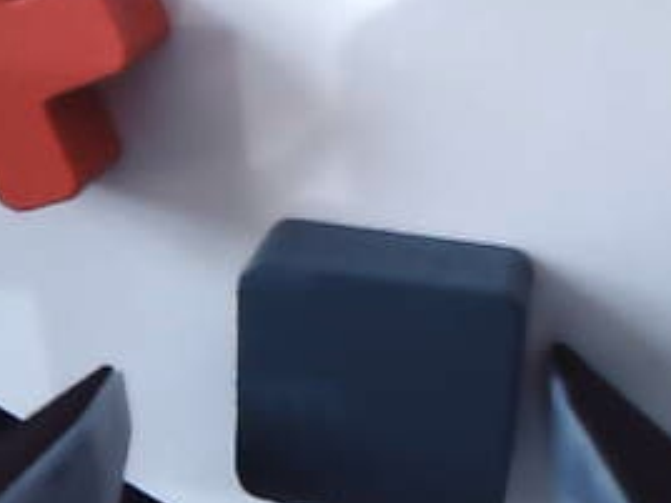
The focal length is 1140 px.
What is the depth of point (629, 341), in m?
0.133
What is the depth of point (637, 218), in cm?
12.7
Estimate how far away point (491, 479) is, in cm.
12.1
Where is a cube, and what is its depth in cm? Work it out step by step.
Pixel: (381, 339)
Endpoints: (238, 357), (516, 393)
Apparent span = sqrt((516 - 238)^2 + (393 - 357)^2) = 280 px
Physical span ≈ 3.0 cm
Depth = focal length * physical span / apparent span = 1140 * 3.0 / 280 = 12.2 cm
